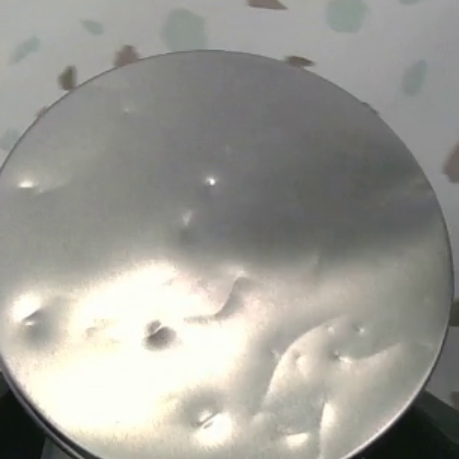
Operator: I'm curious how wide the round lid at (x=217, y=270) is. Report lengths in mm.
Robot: Approximately 80mm.
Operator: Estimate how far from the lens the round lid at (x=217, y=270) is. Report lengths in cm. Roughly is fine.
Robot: Approximately 10cm.
